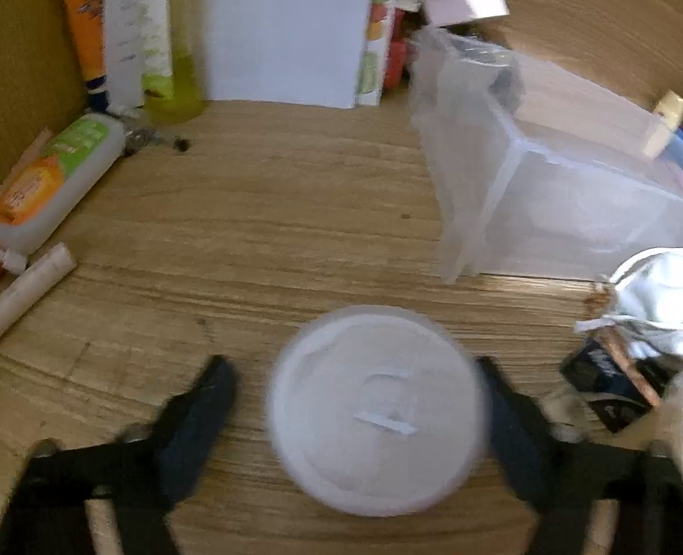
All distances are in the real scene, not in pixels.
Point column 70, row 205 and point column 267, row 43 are 0.17 m apart.
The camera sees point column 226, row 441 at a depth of 0.11 m.
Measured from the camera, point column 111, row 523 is 0.08 m away.
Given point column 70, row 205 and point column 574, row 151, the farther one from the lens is point column 574, row 151.
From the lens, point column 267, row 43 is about 0.22 m away.
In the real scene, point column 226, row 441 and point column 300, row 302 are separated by 0.06 m, point to point.
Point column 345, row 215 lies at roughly 0.18 m from the camera.
